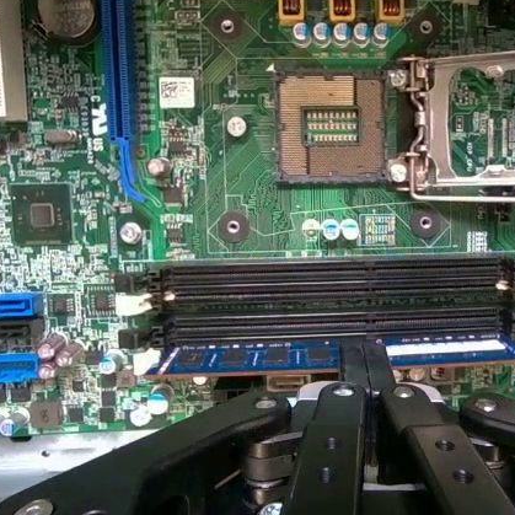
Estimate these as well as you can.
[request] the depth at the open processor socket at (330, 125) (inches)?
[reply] 7.3 inches
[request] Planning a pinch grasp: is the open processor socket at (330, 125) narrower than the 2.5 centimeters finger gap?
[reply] No
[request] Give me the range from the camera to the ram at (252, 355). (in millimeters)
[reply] 177 millimeters
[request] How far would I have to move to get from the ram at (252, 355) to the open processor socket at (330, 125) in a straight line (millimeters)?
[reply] 90 millimeters
